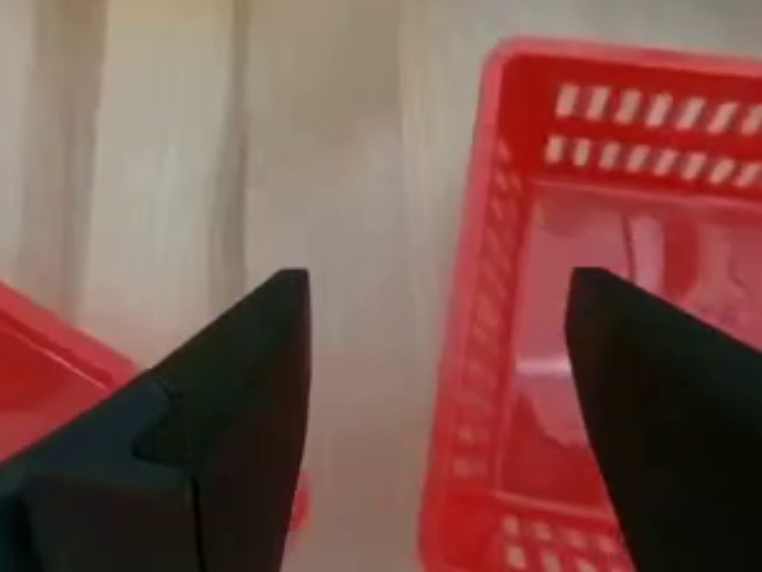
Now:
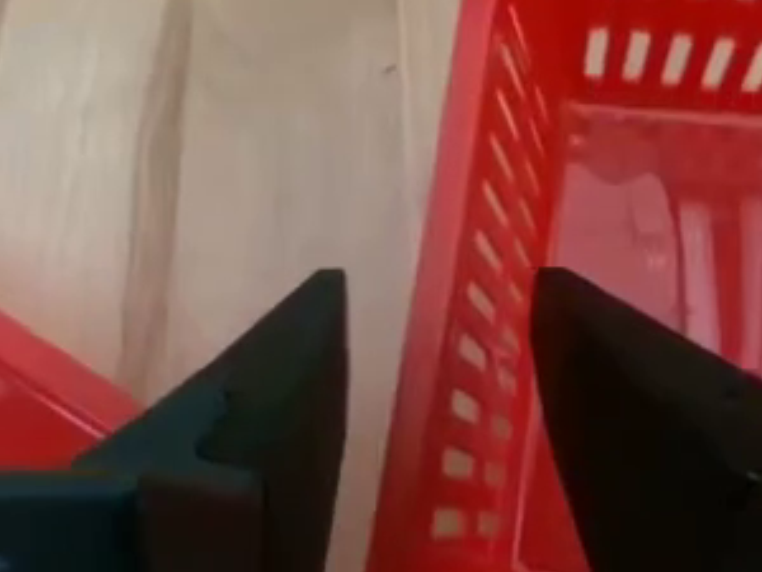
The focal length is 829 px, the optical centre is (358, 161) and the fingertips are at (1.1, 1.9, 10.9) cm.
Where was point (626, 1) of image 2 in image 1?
[574, 123]
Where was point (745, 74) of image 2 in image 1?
[655, 166]
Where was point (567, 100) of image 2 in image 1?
[534, 177]
